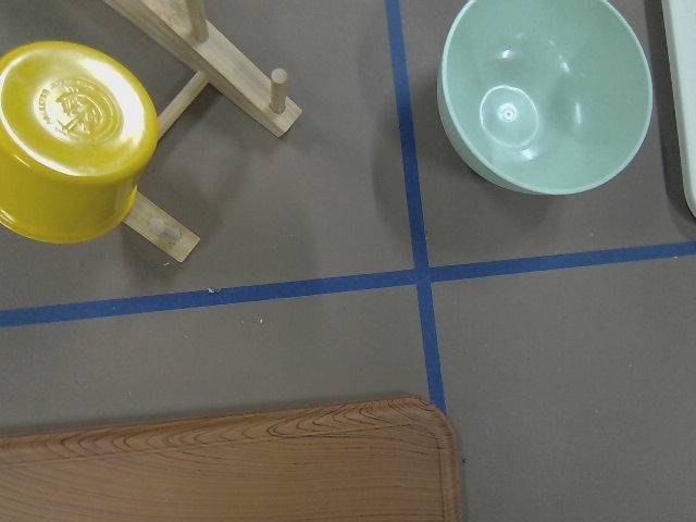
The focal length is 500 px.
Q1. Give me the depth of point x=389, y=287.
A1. It's 32.8 cm away.

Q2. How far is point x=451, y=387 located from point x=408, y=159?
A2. I get 15.3 cm.

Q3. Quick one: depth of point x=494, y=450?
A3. Close to 33.0 cm.

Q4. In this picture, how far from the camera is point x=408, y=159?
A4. Its depth is about 33.6 cm.

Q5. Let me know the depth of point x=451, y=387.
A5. It's about 32.9 cm away.

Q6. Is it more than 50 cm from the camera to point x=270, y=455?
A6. No

